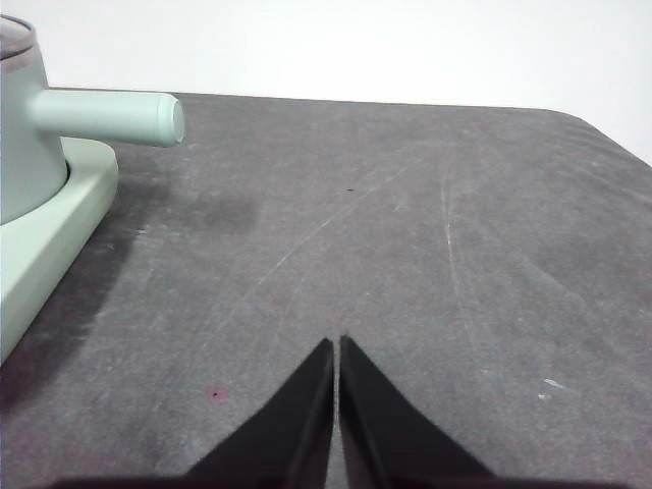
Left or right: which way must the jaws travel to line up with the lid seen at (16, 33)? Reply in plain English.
The lid seen at (16, 33) lies to the gripper's left.
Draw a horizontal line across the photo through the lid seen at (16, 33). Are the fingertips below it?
Yes.
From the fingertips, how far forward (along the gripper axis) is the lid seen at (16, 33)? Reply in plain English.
The axial distance from the jaws to the lid seen at (16, 33) is 0.191 m.
